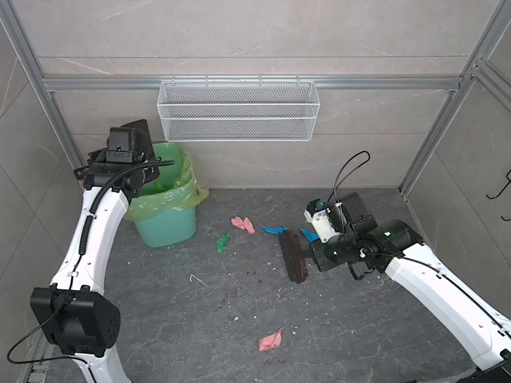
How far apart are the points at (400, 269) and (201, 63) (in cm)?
73.1
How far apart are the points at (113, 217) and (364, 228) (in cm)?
43.5
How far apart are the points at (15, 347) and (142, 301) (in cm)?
54.7
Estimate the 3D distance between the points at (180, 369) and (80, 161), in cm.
77.0
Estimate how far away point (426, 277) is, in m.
0.48
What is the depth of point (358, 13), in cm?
81.3
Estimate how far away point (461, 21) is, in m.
0.84
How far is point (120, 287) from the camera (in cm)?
97.9
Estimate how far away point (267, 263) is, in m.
1.03
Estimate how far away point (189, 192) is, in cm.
91.0
